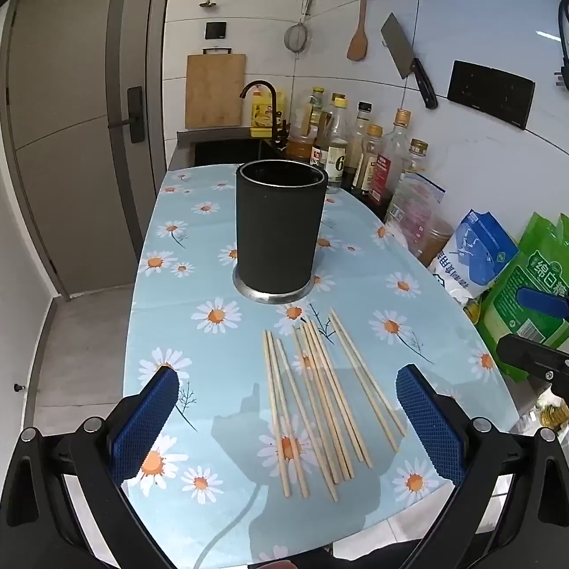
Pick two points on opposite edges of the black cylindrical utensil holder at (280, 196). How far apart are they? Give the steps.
Real size: about 9.9 cm
Edge pixels: (236, 229), (318, 232)
Apparent size = sqrt((318 - 236)^2 + (232 - 229)^2) = 82 px
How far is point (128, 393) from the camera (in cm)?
24.1
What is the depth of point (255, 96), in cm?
96.1
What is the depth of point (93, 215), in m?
1.124
